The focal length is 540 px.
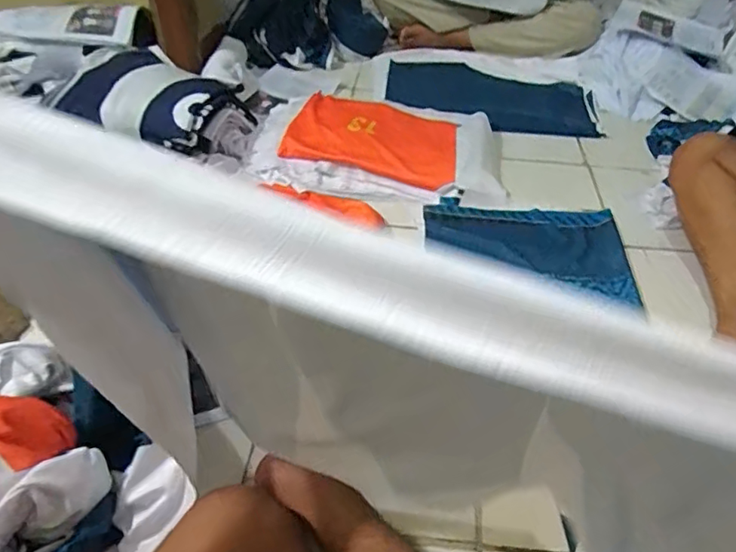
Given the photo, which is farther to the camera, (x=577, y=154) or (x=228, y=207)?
(x=577, y=154)

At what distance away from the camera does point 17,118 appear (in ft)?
1.206

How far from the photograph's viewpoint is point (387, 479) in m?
0.629

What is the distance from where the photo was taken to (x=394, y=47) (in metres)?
1.718

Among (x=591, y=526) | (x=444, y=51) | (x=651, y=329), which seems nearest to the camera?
(x=651, y=329)

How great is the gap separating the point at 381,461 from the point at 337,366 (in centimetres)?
15.0

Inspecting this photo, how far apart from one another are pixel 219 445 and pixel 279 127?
79.6cm

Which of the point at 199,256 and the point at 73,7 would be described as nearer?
the point at 199,256

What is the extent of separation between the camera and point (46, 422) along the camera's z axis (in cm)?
62.3

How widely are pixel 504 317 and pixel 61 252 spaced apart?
0.407 metres

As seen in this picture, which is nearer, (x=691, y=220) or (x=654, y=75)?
(x=691, y=220)

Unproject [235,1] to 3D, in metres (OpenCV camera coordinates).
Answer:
(-0.380, -0.793, 1.606)

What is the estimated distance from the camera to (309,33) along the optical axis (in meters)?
1.675

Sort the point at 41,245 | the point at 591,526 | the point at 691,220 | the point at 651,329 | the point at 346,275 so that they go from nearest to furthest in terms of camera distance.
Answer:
1. the point at 651,329
2. the point at 346,275
3. the point at 41,245
4. the point at 591,526
5. the point at 691,220

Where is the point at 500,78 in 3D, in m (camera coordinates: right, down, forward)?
(0.416, -0.620, 1.679)

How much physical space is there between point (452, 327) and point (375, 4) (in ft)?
5.423

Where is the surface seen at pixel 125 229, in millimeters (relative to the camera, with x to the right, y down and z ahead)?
(-127, -24, 296)

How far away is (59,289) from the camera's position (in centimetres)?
51.6

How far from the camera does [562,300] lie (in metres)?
0.221

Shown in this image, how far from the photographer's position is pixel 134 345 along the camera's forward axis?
600 mm

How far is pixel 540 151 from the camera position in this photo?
132.8 centimetres

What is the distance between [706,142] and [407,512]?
0.866m

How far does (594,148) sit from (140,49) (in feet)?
3.737
